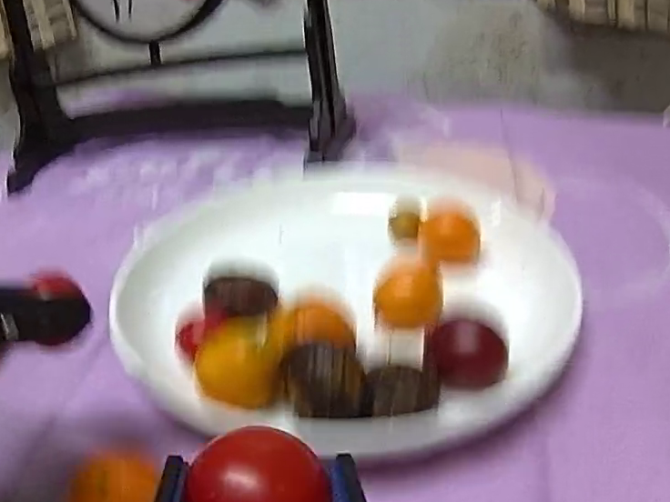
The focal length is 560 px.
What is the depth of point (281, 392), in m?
0.240
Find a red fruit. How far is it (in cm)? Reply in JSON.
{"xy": [258, 490], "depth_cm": 10.6}
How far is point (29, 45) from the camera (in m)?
0.535
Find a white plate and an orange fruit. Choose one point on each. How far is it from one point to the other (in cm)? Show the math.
White plate: at (313, 227), depth ≈ 38.4 cm
Orange fruit: at (409, 289), depth ≈ 27.2 cm
Gap in the image plane ≈ 6.4 cm
Depth gap = 38.4 - 27.2 = 11.2 cm
Total distance = √(gap in the image plane² + depth gap²) = √(6.4² + 11.2²) = 12.9 cm
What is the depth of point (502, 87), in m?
0.946
